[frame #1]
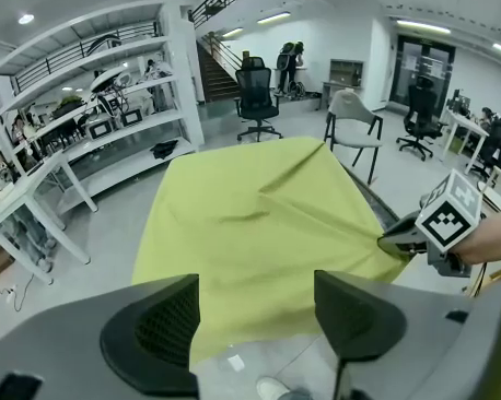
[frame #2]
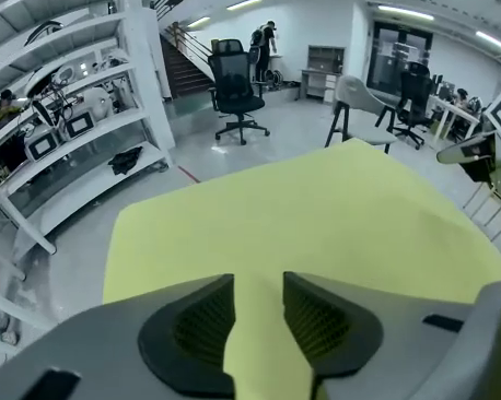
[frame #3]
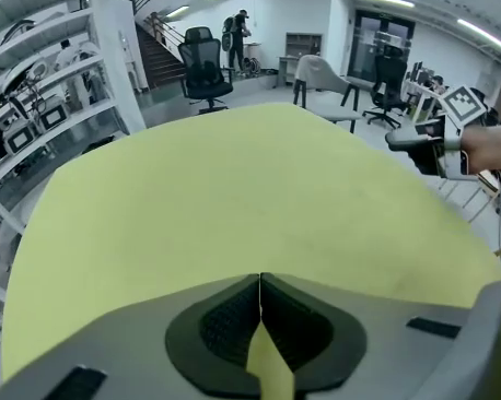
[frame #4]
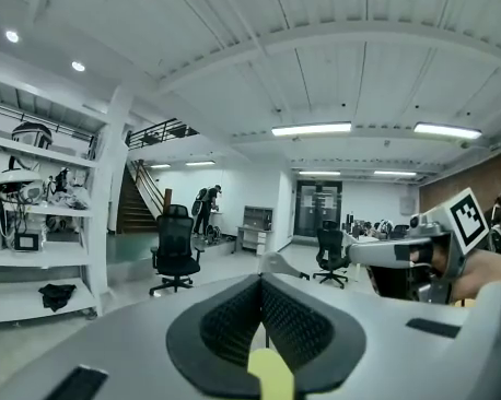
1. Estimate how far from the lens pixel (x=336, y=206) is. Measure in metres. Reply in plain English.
The depth is 5.06 m.
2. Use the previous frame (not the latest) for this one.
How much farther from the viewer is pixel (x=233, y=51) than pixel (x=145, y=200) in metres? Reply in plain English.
Approximately 2.81 m.
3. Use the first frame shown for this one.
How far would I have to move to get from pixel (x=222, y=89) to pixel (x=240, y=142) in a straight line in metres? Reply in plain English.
3.09 m
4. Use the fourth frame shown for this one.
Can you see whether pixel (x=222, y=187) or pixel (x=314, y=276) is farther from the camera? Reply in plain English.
Probably pixel (x=222, y=187).
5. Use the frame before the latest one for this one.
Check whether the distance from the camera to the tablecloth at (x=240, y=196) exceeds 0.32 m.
No
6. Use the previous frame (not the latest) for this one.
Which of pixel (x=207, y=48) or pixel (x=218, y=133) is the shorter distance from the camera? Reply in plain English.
Pixel (x=218, y=133), it seems.
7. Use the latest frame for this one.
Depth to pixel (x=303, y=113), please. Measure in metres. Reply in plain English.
2.47 m, roughly.
